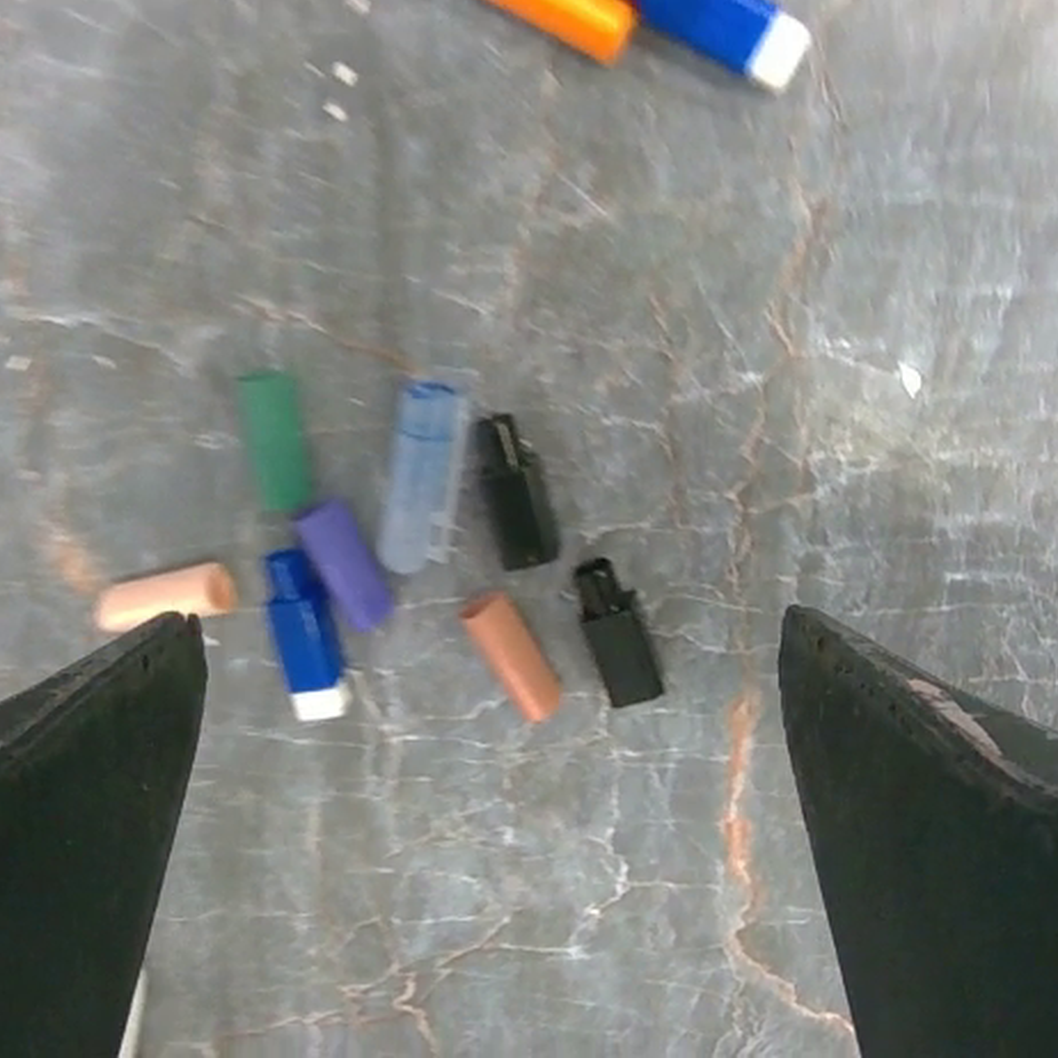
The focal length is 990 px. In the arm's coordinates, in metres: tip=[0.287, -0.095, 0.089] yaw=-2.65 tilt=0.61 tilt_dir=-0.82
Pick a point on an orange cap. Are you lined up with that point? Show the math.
Orange cap: pixel (488, 617)
Spot straight below the gripper: (546, 504)
Offset right in the picture: about -0.012 m
Offset up in the picture: about -0.027 m
Picture right, in the arm's axes = (cos(yaw), sin(yaw)) = (cos(-2.65), sin(-2.65)) = (-0.882, -0.472)
Picture up, in the arm's axes = (-sin(yaw), cos(yaw)) = (0.472, -0.882)
Move = offset right * picture right + offset up * picture up = -0.012 * (-0.882, -0.472) + (-0.027) * (0.472, -0.882) = (-0.002, 0.029) m
Target = tip + move = (0.287, -0.095) + (-0.002, 0.029) = (0.285, -0.066) m
Length of the move = sqrt((-0.002)^2 + 0.029^2) = 0.029 m
Lined up (within 0.02 m)? 0.029 >= 0.02, so no
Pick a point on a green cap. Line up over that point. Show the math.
Green cap: pixel (266, 388)
Spot straight below the gripper: (546, 504)
Offset right in the picture: about -0.061 m
Offset up in the picture: about 0.024 m
Picture right, in the arm's axes = (cos(yaw), sin(yaw)) = (cos(-2.65), sin(-2.65)) = (-0.882, -0.472)
Picture up, in the arm's axes = (-sin(yaw), cos(yaw)) = (0.472, -0.882)
Move = offset right * picture right + offset up * picture up = -0.061 * (-0.882, -0.472) + 0.024 * (0.472, -0.882) = (0.065, 0.008) m
Target = tip + move = (0.287, -0.095) + (0.065, 0.008) = (0.352, -0.087) m
Length of the move = sqrt(0.065^2 + 0.008^2) = 0.065 m
Already lined up (within 0.02 m)? 0.065 >= 0.02, so no
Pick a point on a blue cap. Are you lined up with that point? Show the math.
Blue cap: pixel (301, 610)
Spot straight below the gripper: (546, 504)
Offset right in the picture: about -0.057 m
Offset up in the picture: about -0.027 m
Picture right, in the arm's axes = (cos(yaw), sin(yaw)) = (cos(-2.65), sin(-2.65)) = (-0.882, -0.472)
Picture up, in the arm's axes = (-sin(yaw), cos(yaw)) = (0.472, -0.882)
Move = offset right * picture right + offset up * picture up = -0.057 * (-0.882, -0.472) + (-0.027) * (0.472, -0.882) = (0.038, 0.051) m
Target = tip + move = (0.287, -0.095) + (0.038, 0.051) = (0.325, -0.044) m
Length of the move = sqrt(0.038^2 + 0.051^2) = 0.064 m
Lined up (within 0.02 m)? 0.064 >= 0.02, so no
